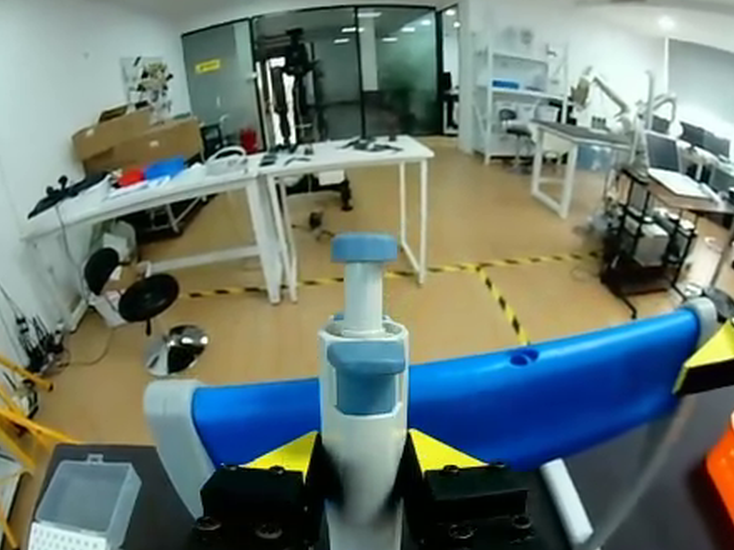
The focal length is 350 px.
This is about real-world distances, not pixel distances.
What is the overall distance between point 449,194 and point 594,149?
2606mm

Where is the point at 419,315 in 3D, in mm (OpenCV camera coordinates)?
(264, 203, 1753)

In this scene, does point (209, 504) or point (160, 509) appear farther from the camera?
point (160, 509)

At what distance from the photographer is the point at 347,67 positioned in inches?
187.57

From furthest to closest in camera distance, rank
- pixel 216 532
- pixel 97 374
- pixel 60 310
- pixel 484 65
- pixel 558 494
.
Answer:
pixel 484 65, pixel 60 310, pixel 97 374, pixel 558 494, pixel 216 532

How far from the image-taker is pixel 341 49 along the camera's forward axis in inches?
180.96

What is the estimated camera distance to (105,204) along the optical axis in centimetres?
139.5

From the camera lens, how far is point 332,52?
4.612m

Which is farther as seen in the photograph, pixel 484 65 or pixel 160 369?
pixel 484 65

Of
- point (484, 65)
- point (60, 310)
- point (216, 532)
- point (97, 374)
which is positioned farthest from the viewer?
point (484, 65)

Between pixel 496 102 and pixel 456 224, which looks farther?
pixel 496 102

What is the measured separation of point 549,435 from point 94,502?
478 millimetres

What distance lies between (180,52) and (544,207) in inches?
216.30

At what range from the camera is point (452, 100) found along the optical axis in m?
5.150

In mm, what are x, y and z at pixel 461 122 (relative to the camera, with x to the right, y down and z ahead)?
(1299, -2129, 4471)

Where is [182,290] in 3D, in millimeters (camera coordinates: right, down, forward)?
(-1209, 88, 2106)

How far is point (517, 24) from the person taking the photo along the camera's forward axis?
3.387 meters

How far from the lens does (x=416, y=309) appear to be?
180.5cm

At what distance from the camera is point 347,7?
4244mm

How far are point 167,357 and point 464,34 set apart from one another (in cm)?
468.9

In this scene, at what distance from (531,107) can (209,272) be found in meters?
4.201

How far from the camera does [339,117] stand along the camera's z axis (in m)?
5.183

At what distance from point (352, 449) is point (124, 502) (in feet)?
1.230
